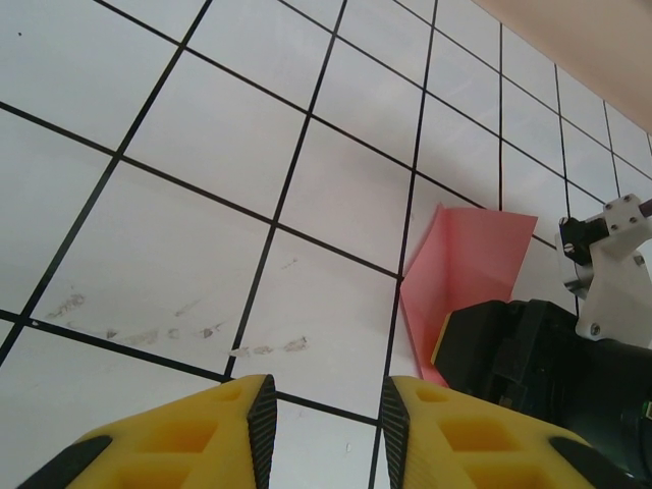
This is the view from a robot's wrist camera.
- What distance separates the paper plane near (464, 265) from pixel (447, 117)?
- ~15 cm
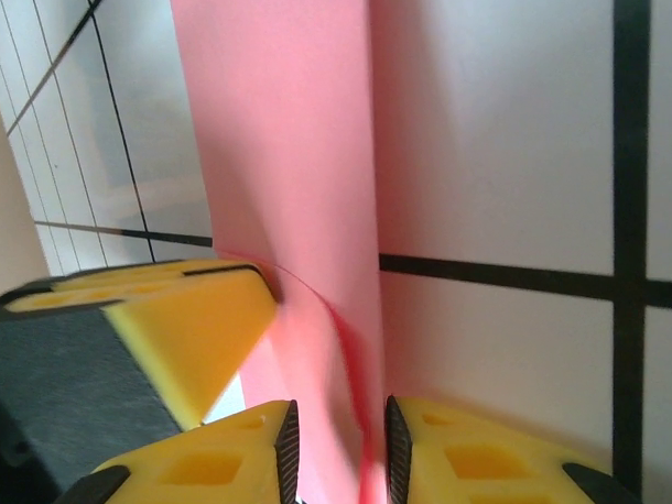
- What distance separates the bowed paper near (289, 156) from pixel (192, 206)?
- ~7 cm
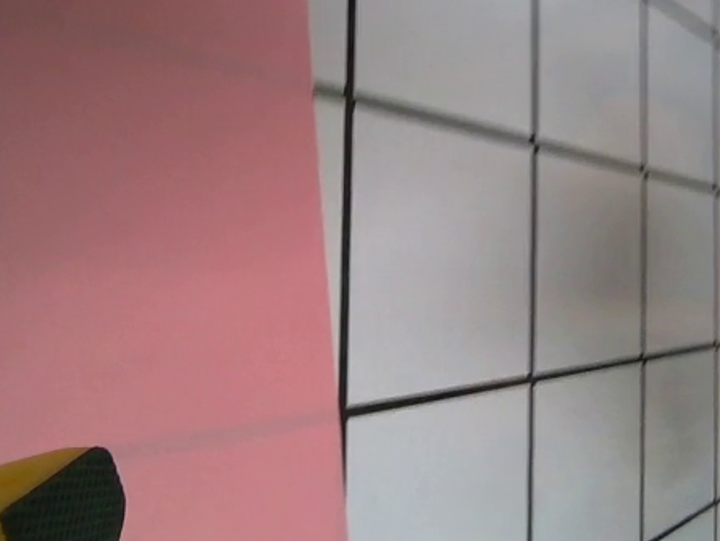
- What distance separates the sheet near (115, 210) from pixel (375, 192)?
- ~8 cm
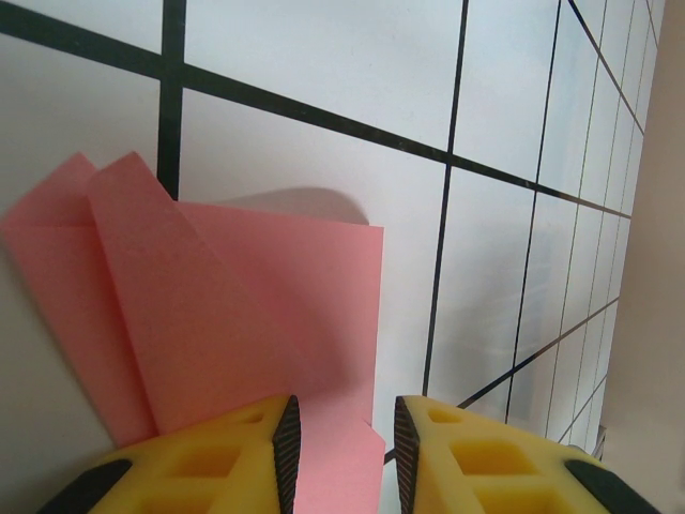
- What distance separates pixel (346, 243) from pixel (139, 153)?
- ~5 cm
